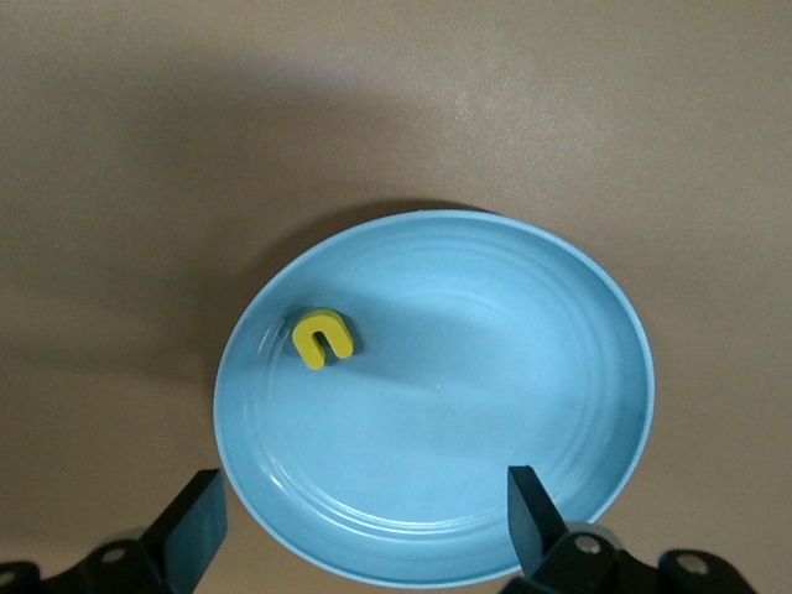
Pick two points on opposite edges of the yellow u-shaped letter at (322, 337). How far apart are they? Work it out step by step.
Real size ≈ 2.5 cm
Edge pixels: (297, 351), (345, 326)
Size in the image = √((345 − 297)² + (351 − 326)²) = 54 px
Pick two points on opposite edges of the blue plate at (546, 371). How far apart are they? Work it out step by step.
Real size ≈ 19.2 cm
Edge pixels: (214, 399), (654, 399)
Size in the image = 654 − 214 = 440 px
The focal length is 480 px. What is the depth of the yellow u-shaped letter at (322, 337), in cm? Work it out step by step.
Distance = focal length × real size / size in the image = 480 × 2.5 / 54 = 22.2 cm
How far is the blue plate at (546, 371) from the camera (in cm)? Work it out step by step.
Distance = focal length × real size / size in the image = 480 × 19.2 / 440 = 20.9 cm
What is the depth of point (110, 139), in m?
0.189
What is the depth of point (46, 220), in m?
0.199
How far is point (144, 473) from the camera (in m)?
0.244
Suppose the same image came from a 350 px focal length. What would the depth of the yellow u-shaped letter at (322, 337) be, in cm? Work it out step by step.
Distance = focal length × real size / size in the image = 350 × 2.5 / 54 = 16.2 cm
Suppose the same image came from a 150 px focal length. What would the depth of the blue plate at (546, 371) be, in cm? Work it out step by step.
Distance = focal length × real size / size in the image = 150 × 19.2 / 440 = 6.5 cm
